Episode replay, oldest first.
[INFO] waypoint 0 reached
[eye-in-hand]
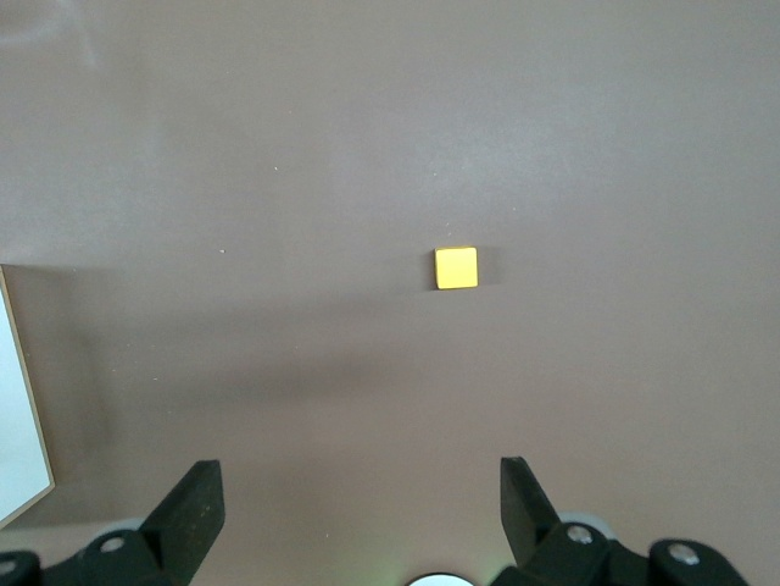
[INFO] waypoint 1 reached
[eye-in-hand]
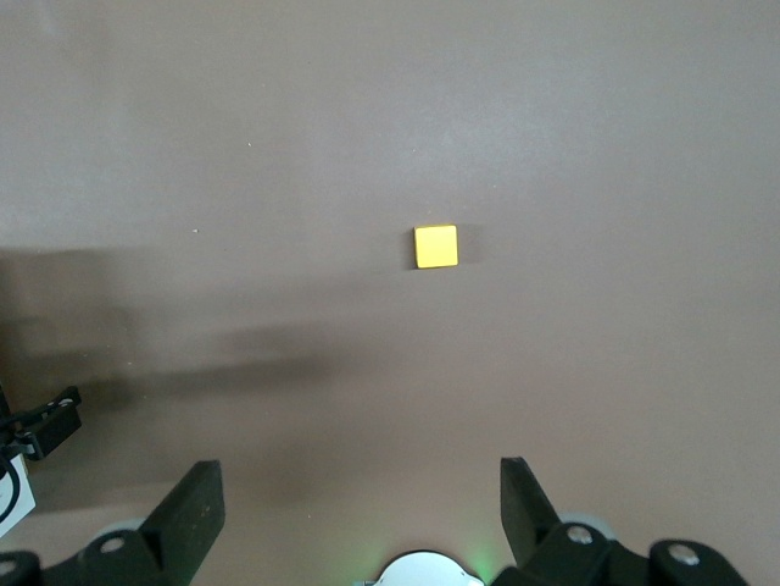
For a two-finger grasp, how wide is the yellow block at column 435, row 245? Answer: 54 mm.
